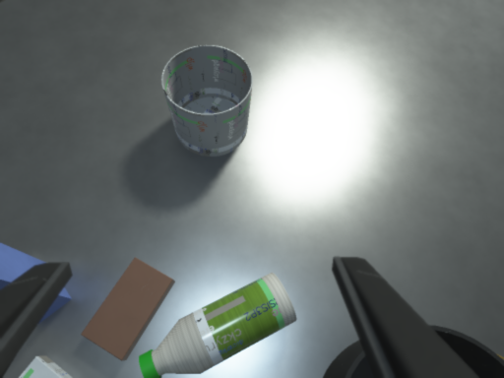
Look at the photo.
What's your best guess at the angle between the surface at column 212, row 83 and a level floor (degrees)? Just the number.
89

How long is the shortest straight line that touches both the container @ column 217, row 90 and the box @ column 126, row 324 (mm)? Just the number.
170

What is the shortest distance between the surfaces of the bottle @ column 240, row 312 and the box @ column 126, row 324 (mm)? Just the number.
18

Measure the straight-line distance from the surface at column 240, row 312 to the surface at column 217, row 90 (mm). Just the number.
337

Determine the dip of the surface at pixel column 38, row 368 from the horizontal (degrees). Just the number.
1

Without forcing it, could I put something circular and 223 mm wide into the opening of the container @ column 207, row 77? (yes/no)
no

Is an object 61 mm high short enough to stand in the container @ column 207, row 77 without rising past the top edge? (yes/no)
yes

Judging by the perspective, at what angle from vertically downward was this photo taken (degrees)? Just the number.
25

